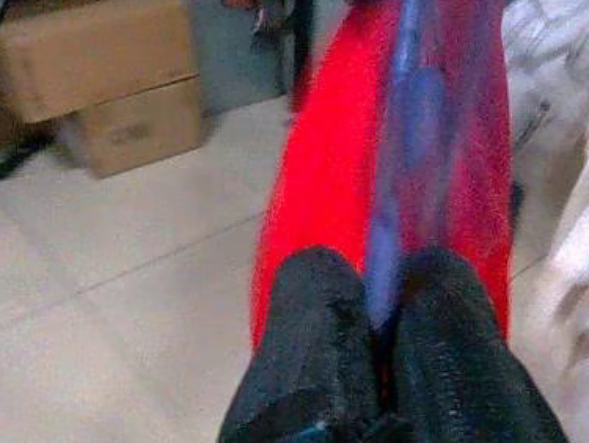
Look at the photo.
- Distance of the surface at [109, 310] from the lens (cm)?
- The surface at [109, 310] sits about 109.8 cm away.
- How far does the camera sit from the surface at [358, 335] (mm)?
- Somewhere near 71 mm.
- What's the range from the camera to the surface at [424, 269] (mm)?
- 81 mm, roughly.
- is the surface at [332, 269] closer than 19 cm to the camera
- Yes.
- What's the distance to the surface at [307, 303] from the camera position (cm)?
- Its depth is about 7.5 cm.
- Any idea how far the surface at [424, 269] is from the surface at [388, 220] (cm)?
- Straight line: 1.1 cm.
